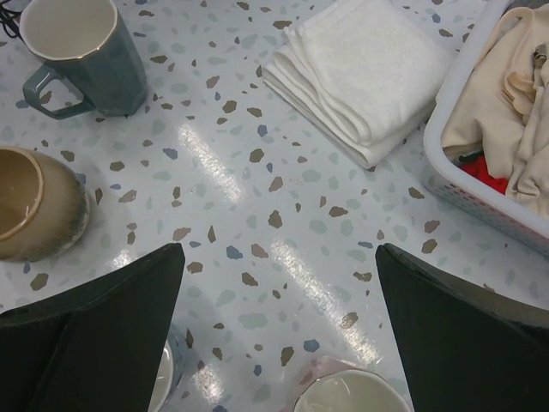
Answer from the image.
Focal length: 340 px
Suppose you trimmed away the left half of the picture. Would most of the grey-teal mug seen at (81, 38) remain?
No.

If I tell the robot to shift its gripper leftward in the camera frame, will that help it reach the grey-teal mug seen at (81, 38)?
Yes.

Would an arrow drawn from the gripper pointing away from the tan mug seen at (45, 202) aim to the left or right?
Right.

